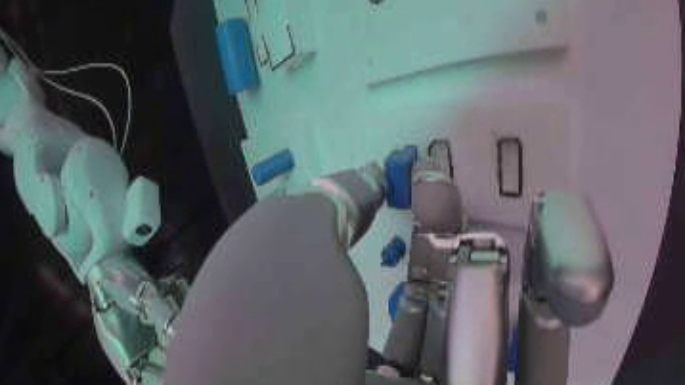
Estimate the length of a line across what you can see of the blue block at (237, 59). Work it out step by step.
Physical size ≈ 5.4 cm
Edges: (230, 19), (244, 91)
Size in the image = √((244 - 230)² + (91 - 19)²) = 73 px
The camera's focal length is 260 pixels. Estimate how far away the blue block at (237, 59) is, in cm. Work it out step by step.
Depth = focal length × physical size / size in the image = 260 × 5.4 / 73 = 19.2 cm
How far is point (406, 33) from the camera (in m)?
0.11
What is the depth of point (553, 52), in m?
0.08
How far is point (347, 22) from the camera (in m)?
0.13
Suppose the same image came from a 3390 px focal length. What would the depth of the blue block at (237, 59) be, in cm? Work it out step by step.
Depth = focal length × physical size / size in the image = 3390 × 5.4 / 73 = 250.8 cm
